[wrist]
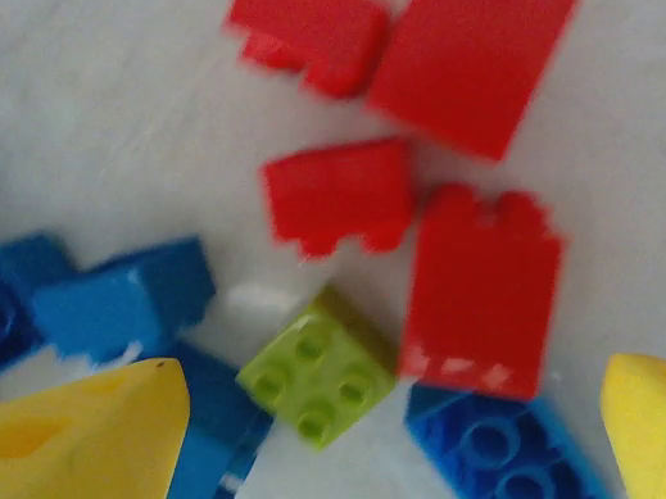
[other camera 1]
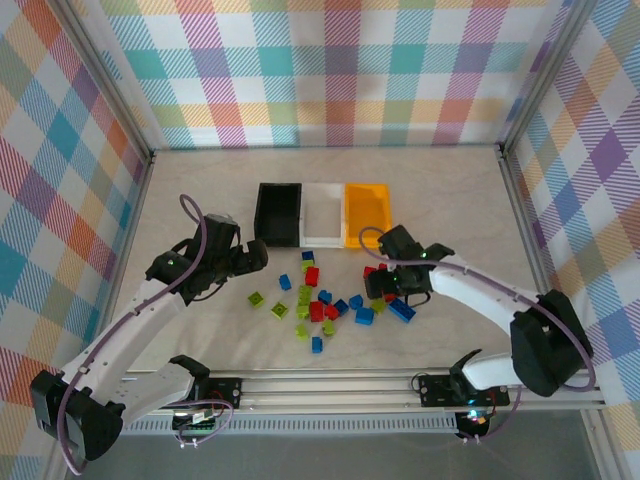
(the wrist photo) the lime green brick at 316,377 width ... 35 mm
